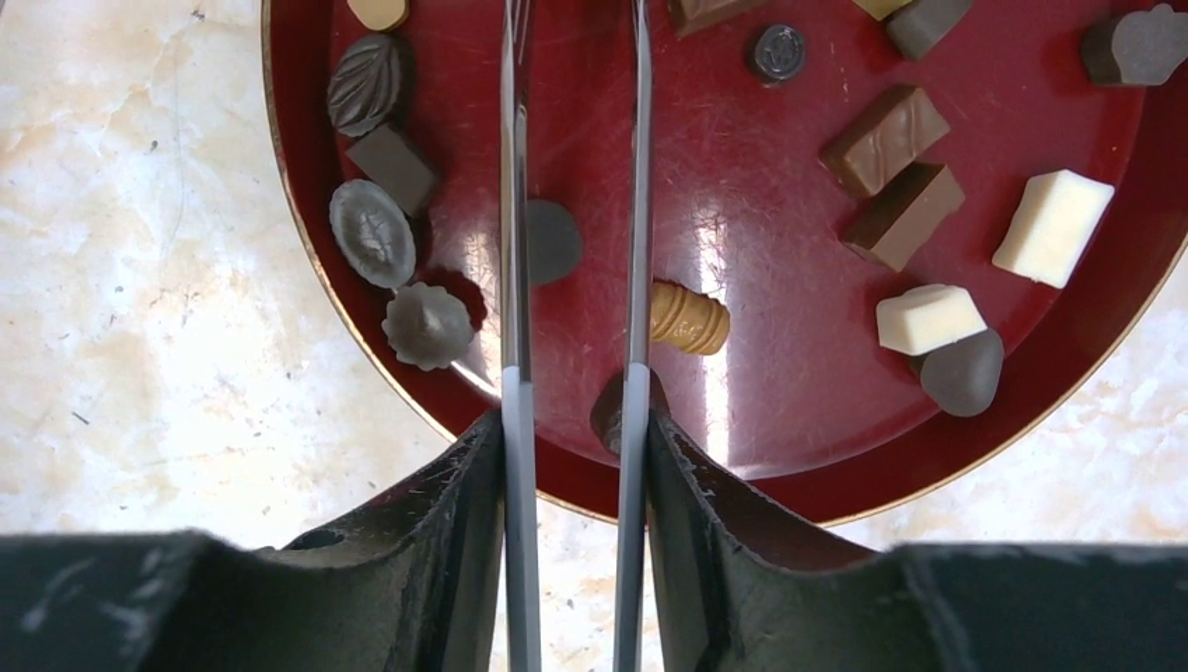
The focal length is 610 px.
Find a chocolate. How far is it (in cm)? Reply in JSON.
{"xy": [901, 125], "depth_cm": 19.5}
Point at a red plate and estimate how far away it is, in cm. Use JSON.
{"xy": [806, 409], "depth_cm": 23.7}
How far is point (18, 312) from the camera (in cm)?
22.0
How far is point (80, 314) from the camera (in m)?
0.221
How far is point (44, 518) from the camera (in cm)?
24.3
